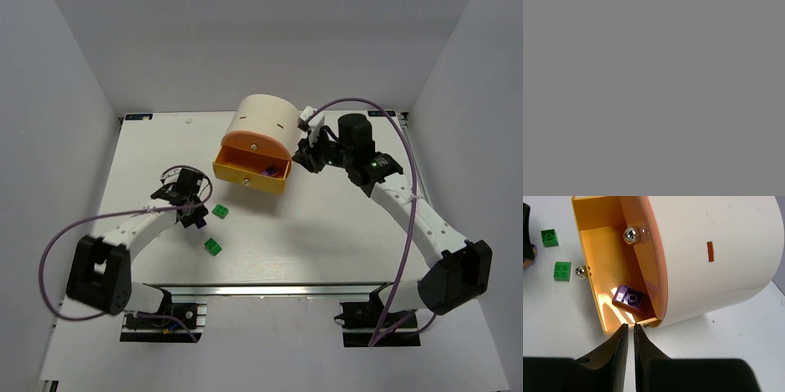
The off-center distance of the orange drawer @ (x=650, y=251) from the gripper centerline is 1.9 cm to the right.
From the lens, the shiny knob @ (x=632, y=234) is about 22.2 cm away.
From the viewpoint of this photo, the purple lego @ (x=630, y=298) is 30.2 cm away.
